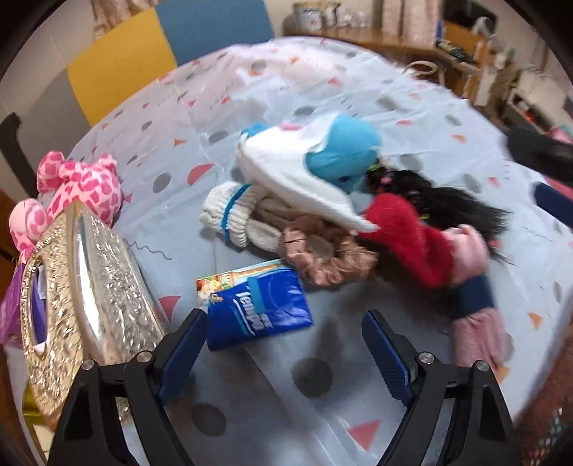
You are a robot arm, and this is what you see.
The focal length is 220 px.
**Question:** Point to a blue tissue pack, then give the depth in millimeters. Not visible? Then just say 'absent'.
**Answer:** (256,305), 142 mm

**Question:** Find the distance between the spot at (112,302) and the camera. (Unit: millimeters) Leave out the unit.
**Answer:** 103

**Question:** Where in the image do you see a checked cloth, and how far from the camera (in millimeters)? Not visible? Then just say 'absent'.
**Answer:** absent

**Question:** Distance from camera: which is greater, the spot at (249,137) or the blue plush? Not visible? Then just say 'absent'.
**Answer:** spot at (249,137)

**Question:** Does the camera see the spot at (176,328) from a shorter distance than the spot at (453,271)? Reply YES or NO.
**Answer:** NO.

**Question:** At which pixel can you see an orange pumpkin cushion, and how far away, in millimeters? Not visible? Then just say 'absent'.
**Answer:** absent

